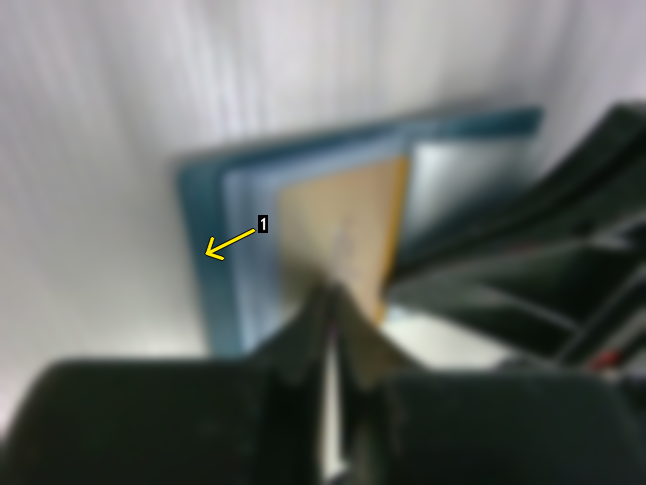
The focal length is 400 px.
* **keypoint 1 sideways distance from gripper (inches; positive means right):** -1.6
